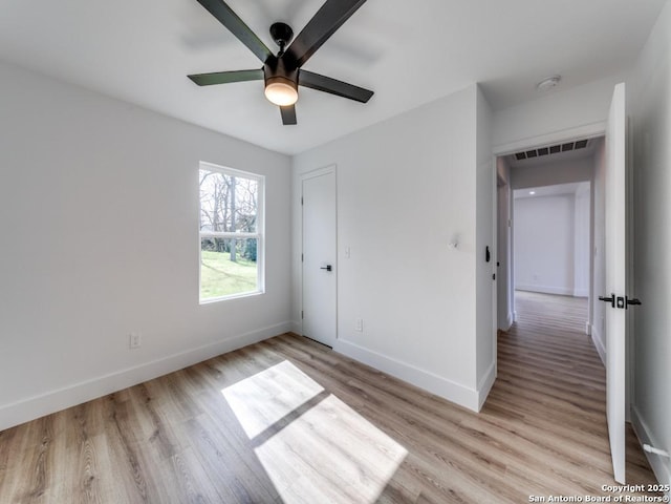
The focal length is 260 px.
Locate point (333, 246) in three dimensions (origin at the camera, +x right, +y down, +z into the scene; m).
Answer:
(-0.02, -0.07, 3.11)

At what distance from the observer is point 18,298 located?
1.83 m

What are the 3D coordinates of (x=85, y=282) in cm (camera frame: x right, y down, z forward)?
(-205, 25, 209)

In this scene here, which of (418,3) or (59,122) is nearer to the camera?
(418,3)

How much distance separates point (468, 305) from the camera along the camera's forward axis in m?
2.04

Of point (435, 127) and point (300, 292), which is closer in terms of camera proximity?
point (435, 127)

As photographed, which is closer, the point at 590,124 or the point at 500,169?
the point at 590,124

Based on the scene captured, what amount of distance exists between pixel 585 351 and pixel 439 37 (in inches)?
146

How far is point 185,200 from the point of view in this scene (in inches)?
104

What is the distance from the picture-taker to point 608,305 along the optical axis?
5.17ft

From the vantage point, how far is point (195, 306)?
2738 mm

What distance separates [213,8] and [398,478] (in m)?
2.45

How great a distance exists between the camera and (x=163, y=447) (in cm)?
163

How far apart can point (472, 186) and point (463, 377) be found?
153cm

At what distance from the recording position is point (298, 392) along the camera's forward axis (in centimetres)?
223

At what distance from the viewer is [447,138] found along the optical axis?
2.14 m

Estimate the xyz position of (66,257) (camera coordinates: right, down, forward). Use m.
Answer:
(-2.11, 0.05, 2.01)

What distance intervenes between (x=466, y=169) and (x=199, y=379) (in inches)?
118

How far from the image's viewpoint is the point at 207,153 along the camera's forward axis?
279cm

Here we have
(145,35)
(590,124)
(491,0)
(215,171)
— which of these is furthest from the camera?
(215,171)

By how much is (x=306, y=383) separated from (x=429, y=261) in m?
1.57

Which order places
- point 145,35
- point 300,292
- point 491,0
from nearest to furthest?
1. point 491,0
2. point 145,35
3. point 300,292

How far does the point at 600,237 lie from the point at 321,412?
12.4 ft
